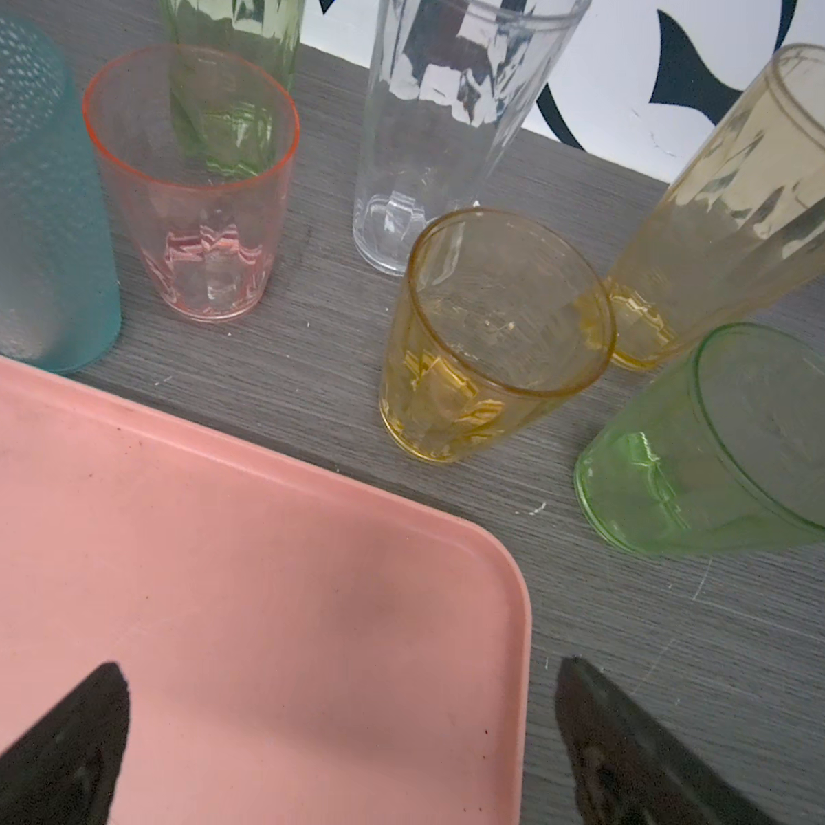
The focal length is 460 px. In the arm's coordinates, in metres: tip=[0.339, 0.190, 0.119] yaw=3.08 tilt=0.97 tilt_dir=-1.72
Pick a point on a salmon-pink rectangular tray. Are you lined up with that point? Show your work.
Salmon-pink rectangular tray: pixel (23, 531)
Going straight down, the gripper lands at: (306, 680)
Gap right in the image: about -0.118 m
Gap up in the image: about 0.053 m
Image right, in the arm's axes = (cos(yaw), sin(yaw)) = (cos(3.08), sin(3.08)) = (-0.998, 0.062)
Image up, in the arm's axes = (-sin(yaw), cos(yaw)) = (-0.062, -0.998)
Move = gap right * image right + gap up * image up = -0.118 * (-0.998, 0.062) + 0.053 * (-0.062, -0.998) = (0.114, -0.060) m
Target = tip + move = (0.339, 0.190) + (0.114, -0.060) = (0.453, 0.130) m
Distance to move = sqrt(0.114^2 + (-0.060)^2) = 0.129 m
Lined up (within 0.02 m)? 0.129 >= 0.02, so no
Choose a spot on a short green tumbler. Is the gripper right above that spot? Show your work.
Short green tumbler: pixel (691, 491)
Going straight down, the gripper lands at: (306, 680)
Gap right in the image: about 0.145 m
Gap up in the image: about 0.059 m
Image right, in the arm's axes = (cos(yaw), sin(yaw)) = (cos(3.08), sin(3.08)) = (-0.998, 0.062)
Image up, in the arm's axes = (-sin(yaw), cos(yaw)) = (-0.062, -0.998)
Move = gap right * image right + gap up * image up = 0.145 * (-0.998, 0.062) + 0.059 * (-0.062, -0.998) = (-0.148, -0.050) m
Target = tip + move = (0.339, 0.190) + (-0.148, -0.050) = (0.191, 0.140) m
Distance to move = sqrt((-0.148)^2 + (-0.050)^2) = 0.156 m
Lined up (within 0.02 m)? 0.156 >= 0.02, so no
